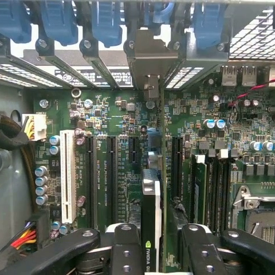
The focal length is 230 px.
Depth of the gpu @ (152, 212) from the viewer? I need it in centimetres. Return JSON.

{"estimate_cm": 12.0}

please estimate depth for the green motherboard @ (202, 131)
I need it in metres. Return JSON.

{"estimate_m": 0.214}

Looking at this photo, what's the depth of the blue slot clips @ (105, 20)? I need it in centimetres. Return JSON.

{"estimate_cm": 9.1}

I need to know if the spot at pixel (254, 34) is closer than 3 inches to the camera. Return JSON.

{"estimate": false}

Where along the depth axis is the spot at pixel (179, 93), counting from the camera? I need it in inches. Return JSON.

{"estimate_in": 8.4}

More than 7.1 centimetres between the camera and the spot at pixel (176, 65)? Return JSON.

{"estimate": true}

